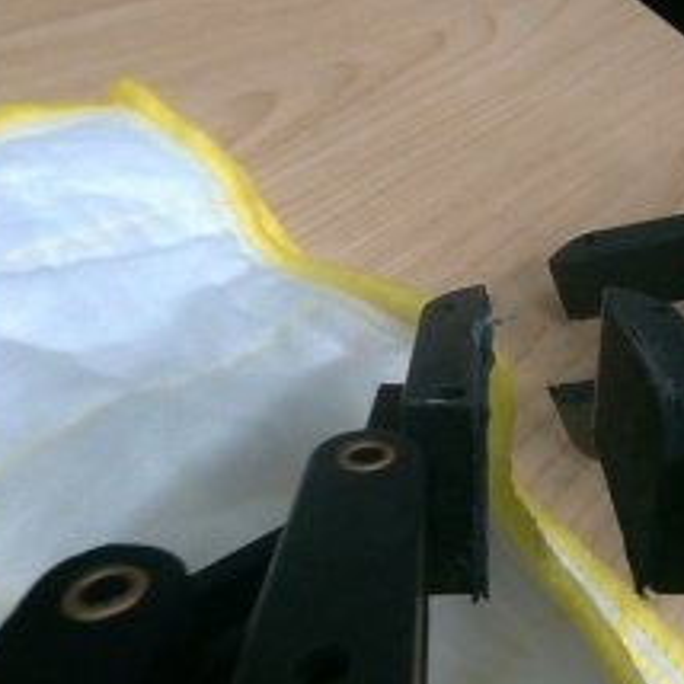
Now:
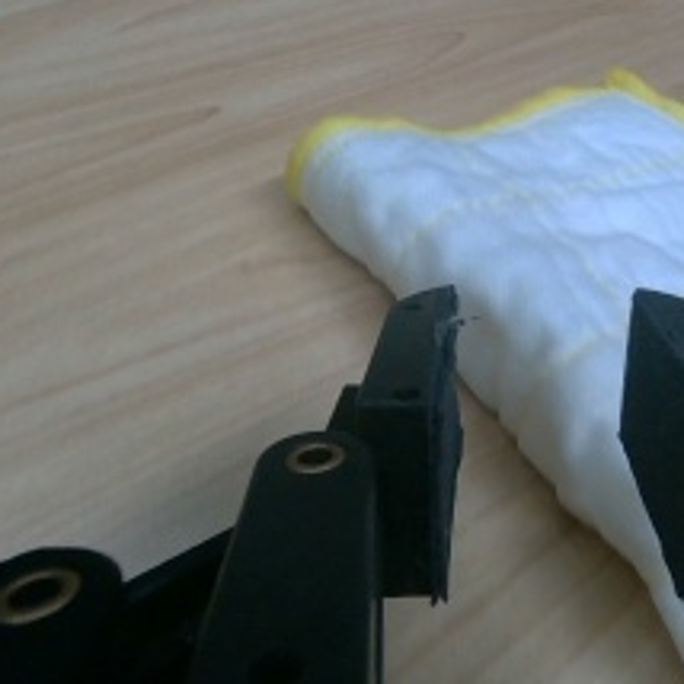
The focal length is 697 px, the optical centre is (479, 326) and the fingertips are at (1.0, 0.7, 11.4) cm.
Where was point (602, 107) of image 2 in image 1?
[72, 136]
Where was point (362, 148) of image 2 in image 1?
out of view
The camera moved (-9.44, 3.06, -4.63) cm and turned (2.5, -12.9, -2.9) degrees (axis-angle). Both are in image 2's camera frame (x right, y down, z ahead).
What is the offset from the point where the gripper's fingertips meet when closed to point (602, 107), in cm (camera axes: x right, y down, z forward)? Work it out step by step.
In image 1: (72, 136)
Lens distortion: small
With the camera's turn undone = (72, 136) rotated by (-2.5, 12.9, 2.9) degrees = (272, 170)
Parallax in x = 272 - 602 = -330 px
Pixels from centre = 272 - 479 = -207 px
Depth = (focal length * move right - pixels from centre * move ahead) / parallax = (697 * (-9.44) - (-207) * (-4.63)) / (-330) = (-6579.68 - 958.41) / (-330) = -7538.09 / (-330) = 22.8 cm
Right of the camera = (x - centre x) * depth / focal length = (602 - 479) * 22.8 / 697 = 4.0 cm
Down from the camera = (y - centre y) * depth / focal length = (107 - 326) * 22.8 / 697 = -7.2 cm
From the fingertips = (right, down, depth) - fingertips = (4.0, -7.2, 22.8) - (1.0, 0.7, 11.4) = (3.0, -7.9, 11.4) cm
Would the fingertips close on that exact spot? no
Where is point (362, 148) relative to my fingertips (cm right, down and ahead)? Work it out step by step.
In image 1: out of view, so can't triangulate
Depth by eye ~ 17.0 cm
Right of the camera = (x - centre x) * depth / focal length = (362 - 479) * 17.0 / 697 = -2.9 cm
Down from the camera = (y - centre y) * depth / focal length = (148 - 326) * 17.0 / 697 = -4.3 cm
From the fingertips = (right, down, depth) - fingertips = (-2.9, -4.3, 17.0) - (1.0, 0.7, 11.4) = (-3.9, -5.0, 5.6) cm
Would the fingertips close on that exact spot? no
